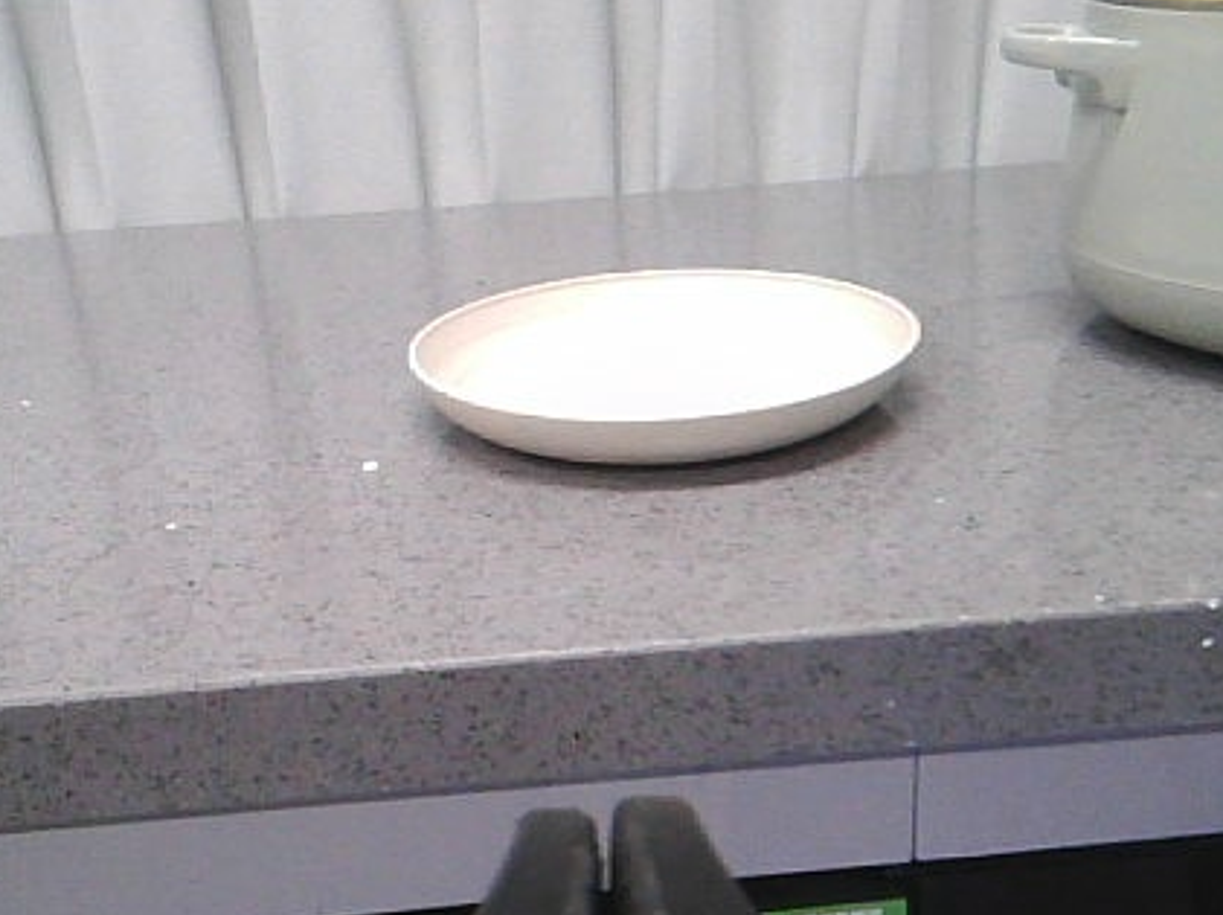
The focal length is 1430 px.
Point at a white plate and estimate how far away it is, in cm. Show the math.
Location: (692, 361)
Opposite edges: (411, 367), (901, 367)
Size in the image = 901 - 411 = 490 px
True size ≈ 18.7 cm
Distance = focal length * true size / size in the image = 1430 * 18.7 / 490 = 54.6 cm
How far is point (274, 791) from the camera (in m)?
0.40
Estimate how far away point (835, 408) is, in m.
0.49
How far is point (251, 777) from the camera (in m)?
0.40
